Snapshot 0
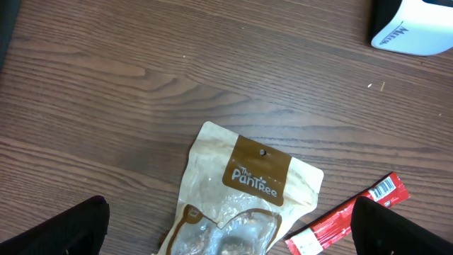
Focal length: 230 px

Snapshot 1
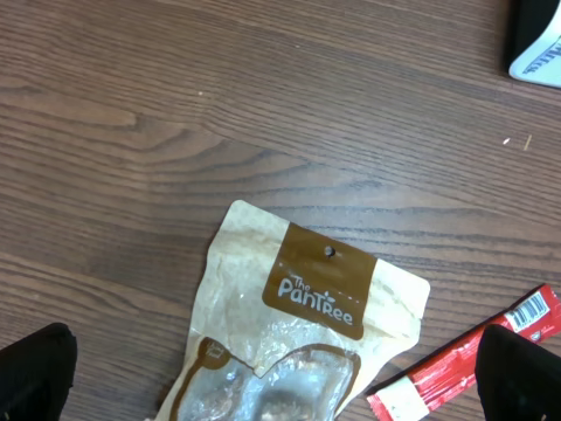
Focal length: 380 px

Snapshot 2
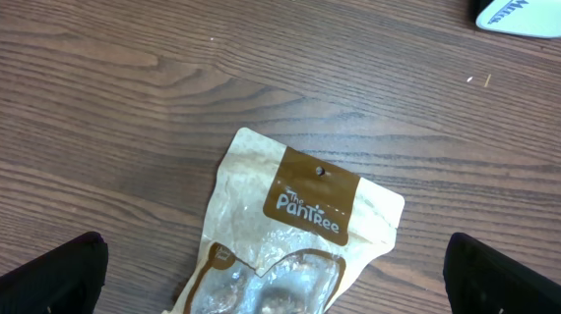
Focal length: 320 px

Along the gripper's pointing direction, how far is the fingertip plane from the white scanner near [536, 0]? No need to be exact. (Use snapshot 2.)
Estimated 20 cm.
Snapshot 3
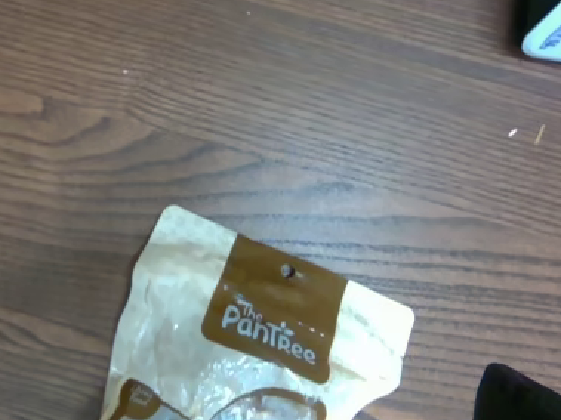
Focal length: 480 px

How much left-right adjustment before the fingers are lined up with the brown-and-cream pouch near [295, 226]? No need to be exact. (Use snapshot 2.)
Roughly 2 cm to the right.
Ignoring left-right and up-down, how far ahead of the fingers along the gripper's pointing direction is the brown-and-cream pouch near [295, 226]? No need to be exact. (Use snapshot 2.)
12 cm ahead.
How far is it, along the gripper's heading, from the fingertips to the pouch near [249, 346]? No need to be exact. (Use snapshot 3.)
12 cm forward.
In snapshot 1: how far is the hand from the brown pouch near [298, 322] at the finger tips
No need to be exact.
approx 15 cm
